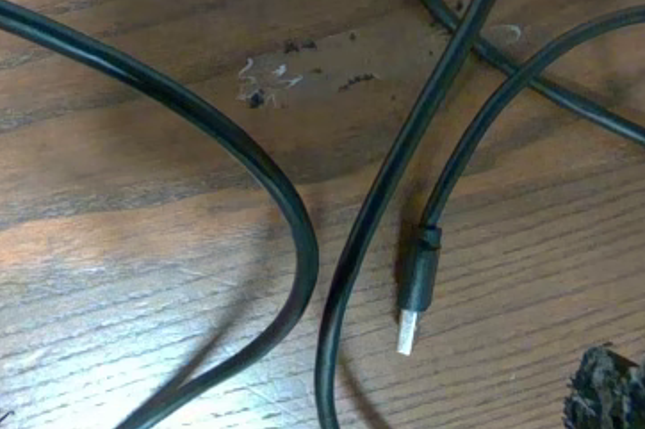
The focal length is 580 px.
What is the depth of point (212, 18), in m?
0.161
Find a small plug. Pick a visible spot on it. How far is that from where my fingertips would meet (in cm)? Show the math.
Where the fingertips would meet: pixel (268, 410), depth ≈ 9.5 cm
Small plug: pixel (423, 262), depth ≈ 15.9 cm
Forward = object depth - fingertip depth = 15.9 - 9.5 = 6.4 cm
Right of the fingertips ≈ 4.3 cm
Down from the fingertips ≈ -1.7 cm
Straight-line distance = √(forward² + right² + down²) = √(6.4² + 4.3² + (-1.7)²) = 7.9 cm
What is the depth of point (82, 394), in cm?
16.3
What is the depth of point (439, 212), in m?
0.162
